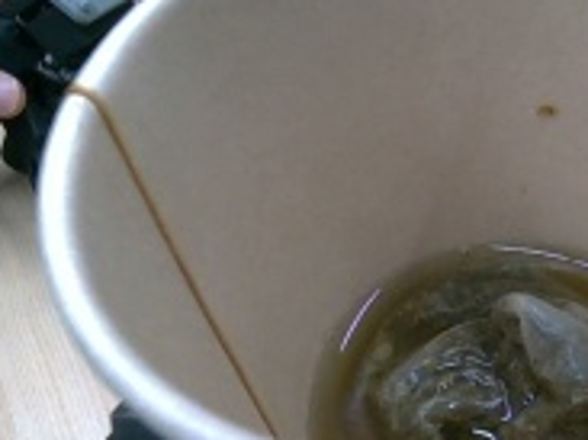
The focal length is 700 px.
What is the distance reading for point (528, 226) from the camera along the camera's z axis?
0.404ft

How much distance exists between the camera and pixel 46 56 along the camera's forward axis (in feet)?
1.185

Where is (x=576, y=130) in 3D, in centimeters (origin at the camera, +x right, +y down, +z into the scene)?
(4.3, -1.4, 10.1)

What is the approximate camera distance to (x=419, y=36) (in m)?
0.096

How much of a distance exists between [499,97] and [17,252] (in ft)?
1.145

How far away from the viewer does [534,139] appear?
107 millimetres

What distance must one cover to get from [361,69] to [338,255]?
0.107ft

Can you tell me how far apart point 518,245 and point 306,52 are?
60 millimetres

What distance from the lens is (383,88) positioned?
0.100 meters

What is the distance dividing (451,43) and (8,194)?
1.295 ft

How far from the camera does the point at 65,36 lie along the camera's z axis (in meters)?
0.355

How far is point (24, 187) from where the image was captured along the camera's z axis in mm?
448

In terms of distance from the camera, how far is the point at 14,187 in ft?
1.477

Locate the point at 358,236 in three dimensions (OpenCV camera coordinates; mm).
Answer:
(11, 3, 118)

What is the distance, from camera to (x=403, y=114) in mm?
105

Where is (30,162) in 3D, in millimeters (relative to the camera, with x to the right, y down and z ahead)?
(-133, -29, 400)
